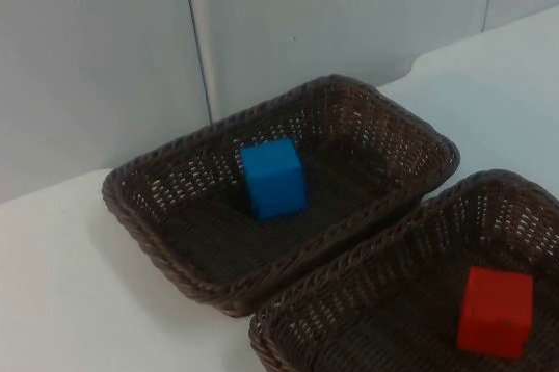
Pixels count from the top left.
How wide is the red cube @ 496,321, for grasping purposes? 51 mm.
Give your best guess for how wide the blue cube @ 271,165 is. 50 mm.
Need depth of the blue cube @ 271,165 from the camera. 576 mm.
